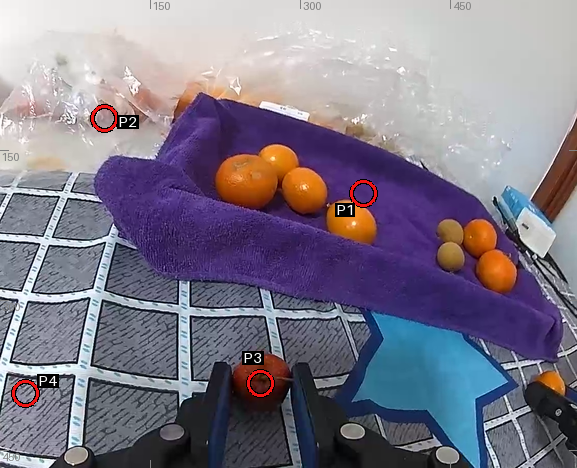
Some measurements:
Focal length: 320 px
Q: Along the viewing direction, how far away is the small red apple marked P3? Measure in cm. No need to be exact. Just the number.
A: 10
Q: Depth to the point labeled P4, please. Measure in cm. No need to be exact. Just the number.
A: 8
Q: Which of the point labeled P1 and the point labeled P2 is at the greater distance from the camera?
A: point labeled P1
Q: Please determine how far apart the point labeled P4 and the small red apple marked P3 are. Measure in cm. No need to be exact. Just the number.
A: 10
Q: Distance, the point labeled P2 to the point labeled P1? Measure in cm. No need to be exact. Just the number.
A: 25
